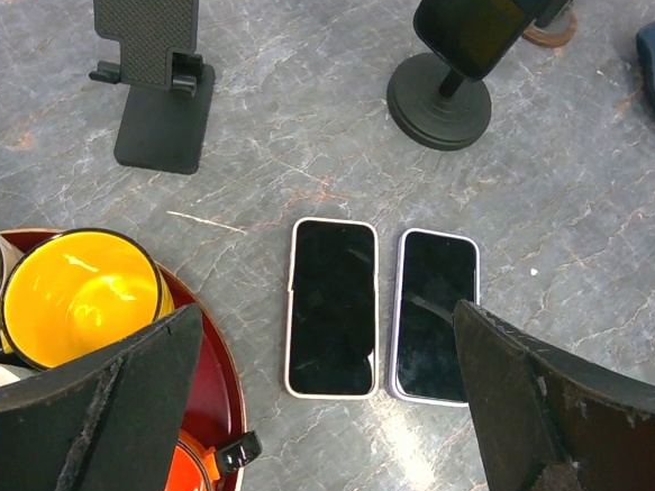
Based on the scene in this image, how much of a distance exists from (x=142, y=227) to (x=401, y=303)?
0.745 ft

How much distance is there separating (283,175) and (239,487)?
0.836 ft

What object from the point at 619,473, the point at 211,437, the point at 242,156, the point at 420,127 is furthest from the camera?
the point at 420,127

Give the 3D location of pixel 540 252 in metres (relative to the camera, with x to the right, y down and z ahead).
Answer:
(0.211, 0.007, 0.430)

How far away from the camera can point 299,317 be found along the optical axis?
1.167 feet

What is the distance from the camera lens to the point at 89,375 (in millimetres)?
86

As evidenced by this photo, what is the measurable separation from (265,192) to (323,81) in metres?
0.14

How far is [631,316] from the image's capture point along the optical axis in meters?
0.43

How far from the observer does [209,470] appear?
250mm

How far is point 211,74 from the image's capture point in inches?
16.58

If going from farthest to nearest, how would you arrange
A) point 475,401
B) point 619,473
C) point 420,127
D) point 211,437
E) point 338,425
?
point 420,127, point 338,425, point 211,437, point 475,401, point 619,473

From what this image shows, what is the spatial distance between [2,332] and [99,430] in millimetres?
214

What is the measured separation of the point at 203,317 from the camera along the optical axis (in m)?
0.33

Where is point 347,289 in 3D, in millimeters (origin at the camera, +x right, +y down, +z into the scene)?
(17, 37, 370)

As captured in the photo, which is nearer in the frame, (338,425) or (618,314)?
(338,425)

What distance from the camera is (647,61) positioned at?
52.0 cm

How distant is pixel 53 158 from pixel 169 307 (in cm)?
18.6

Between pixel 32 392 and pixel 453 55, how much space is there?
1.187 feet

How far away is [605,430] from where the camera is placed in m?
0.07

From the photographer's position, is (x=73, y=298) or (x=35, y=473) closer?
(x=35, y=473)

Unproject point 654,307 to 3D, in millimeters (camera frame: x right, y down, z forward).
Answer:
(330, 62, 434)

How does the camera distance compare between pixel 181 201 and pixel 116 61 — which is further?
pixel 116 61

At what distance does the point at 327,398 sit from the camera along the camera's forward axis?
338 mm
